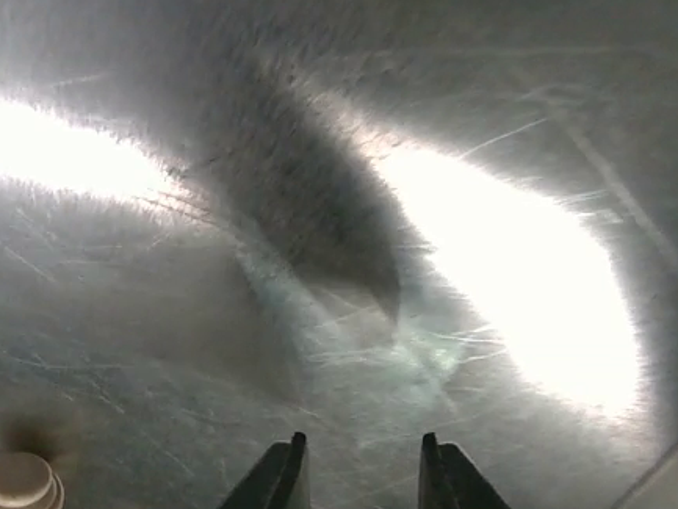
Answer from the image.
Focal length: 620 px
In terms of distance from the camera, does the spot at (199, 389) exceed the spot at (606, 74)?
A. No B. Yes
B. Yes
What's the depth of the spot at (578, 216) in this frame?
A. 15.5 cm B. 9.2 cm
B. 9.2 cm
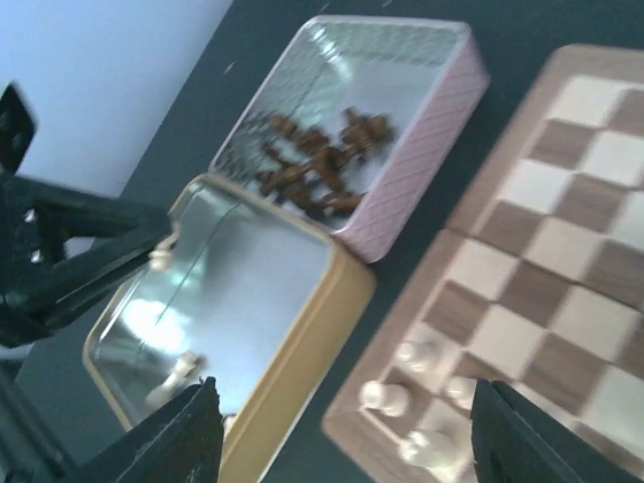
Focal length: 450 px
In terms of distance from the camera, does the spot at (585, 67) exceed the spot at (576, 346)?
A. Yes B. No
A. Yes
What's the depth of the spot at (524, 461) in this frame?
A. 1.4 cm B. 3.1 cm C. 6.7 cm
C. 6.7 cm
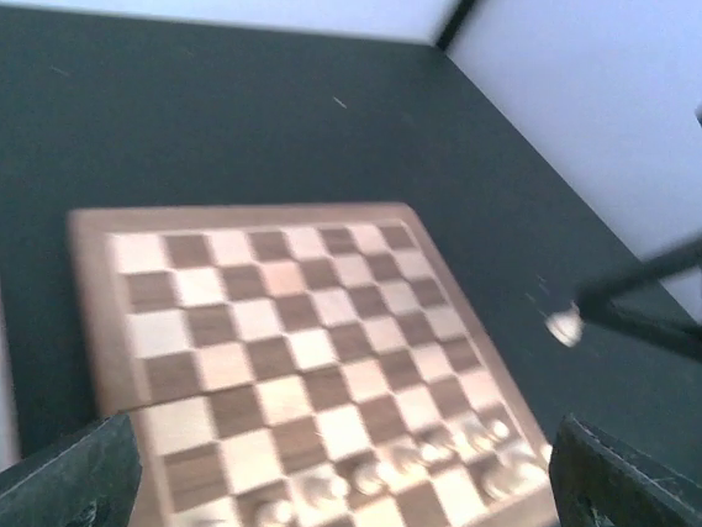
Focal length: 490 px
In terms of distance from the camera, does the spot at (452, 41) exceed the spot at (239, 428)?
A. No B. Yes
B. Yes
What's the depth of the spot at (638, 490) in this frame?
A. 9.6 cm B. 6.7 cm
B. 6.7 cm
